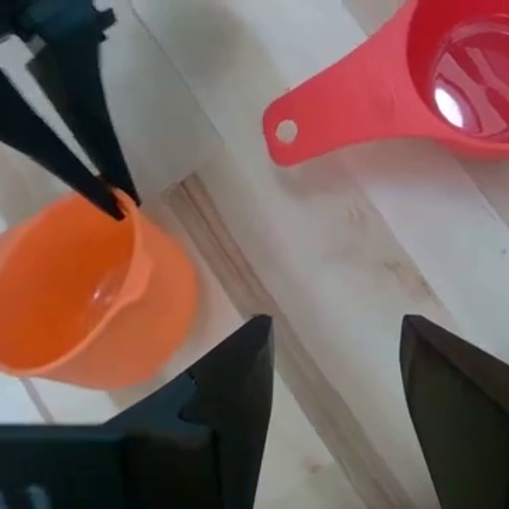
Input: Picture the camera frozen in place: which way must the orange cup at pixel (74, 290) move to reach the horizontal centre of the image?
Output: Right
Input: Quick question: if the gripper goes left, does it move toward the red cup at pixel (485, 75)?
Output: No
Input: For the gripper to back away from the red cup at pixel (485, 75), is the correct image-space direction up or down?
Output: Down
